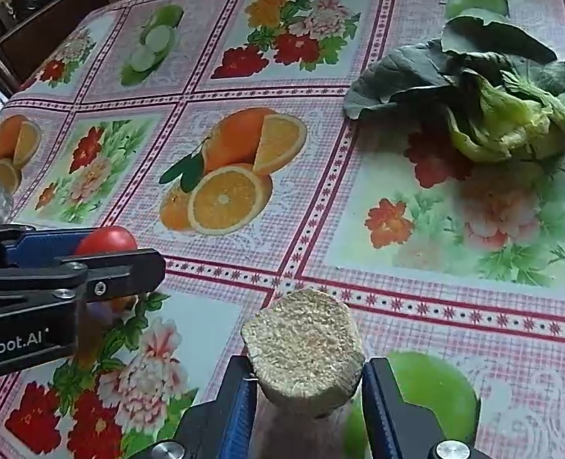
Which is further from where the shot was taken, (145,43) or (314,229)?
(145,43)

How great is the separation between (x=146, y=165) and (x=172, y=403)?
0.525ft

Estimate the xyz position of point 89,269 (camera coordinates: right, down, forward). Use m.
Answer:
(-0.073, 0.014, 0.154)

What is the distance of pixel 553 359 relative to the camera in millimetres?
118

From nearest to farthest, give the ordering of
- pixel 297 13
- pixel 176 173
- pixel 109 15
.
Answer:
pixel 176 173, pixel 297 13, pixel 109 15

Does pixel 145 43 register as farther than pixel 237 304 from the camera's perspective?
Yes

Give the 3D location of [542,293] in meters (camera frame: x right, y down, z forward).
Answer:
(0.091, 0.022, 0.134)

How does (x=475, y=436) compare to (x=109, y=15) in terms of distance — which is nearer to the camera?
(x=475, y=436)

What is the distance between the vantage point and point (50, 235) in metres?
0.179

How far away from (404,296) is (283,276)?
4.9cm

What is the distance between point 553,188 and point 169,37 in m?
0.300

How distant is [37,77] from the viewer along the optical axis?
36.4cm

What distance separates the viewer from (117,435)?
5.81 inches

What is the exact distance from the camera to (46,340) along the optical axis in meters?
0.107

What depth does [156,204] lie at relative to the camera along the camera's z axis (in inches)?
9.31

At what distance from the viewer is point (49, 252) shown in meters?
0.179

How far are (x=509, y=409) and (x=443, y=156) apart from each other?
0.117 metres

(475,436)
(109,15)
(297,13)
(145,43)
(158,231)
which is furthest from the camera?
(109,15)

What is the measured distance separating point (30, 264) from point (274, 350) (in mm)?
127

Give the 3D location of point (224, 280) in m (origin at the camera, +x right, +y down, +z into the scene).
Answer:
(-0.024, 0.021, 0.183)

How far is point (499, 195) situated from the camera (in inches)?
6.55

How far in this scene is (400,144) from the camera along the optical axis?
0.203 meters

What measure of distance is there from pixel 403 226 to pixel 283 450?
98mm
